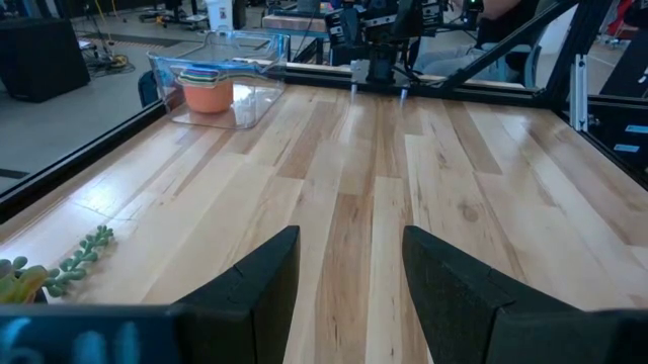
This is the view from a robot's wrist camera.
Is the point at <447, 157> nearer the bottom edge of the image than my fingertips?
no

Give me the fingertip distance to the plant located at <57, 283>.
approximately 0.268 meters

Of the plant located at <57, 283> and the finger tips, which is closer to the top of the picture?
the finger tips

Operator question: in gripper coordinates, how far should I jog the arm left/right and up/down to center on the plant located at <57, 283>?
0.220 meters to the left and 0.103 meters down

